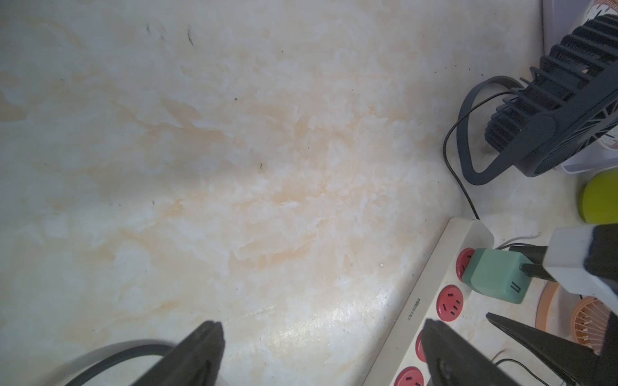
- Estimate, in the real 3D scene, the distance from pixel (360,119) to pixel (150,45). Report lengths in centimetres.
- approx. 18.2 centimeters
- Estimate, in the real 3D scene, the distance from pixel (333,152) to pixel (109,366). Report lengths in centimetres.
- approx. 23.7 centimeters
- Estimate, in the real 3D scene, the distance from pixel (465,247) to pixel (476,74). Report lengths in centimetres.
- approx. 20.1 centimeters
